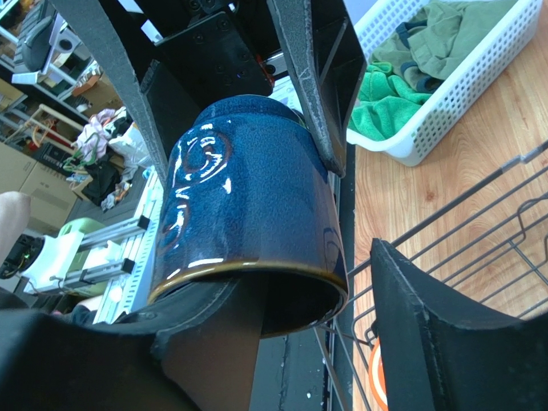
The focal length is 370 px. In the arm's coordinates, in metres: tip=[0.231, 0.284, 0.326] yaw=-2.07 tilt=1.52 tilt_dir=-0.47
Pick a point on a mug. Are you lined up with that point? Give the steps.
Mug: pixel (246, 188)
Going straight down, the gripper lands at: (469, 381)
Offset right in the picture ≈ 0.003 m
Offset up in the picture ≈ -0.006 m (as if seen from straight overhead; perspective puts the point's pixel above the landing spot)
Picture right, in the arm's axes = (cos(yaw), sin(yaw)) = (cos(-2.07), sin(-2.07)) = (-0.479, -0.878)
Picture up, in the arm's axes = (-sin(yaw), cos(yaw)) = (0.878, -0.479)
Move = offset right × picture right + offset up × picture up = 0.003 × (-0.479, -0.878) + (-0.006) × (0.878, -0.479) = (-0.007, 0.000) m
Goal = tip + move = (0.231, 0.284) + (-0.007, 0.000) = (0.224, 0.284) m
Length of the move = √((-0.007)² + 0.000²) = 0.007 m
Lined up (within 0.02 m)? 0.007 < 0.02, so yes
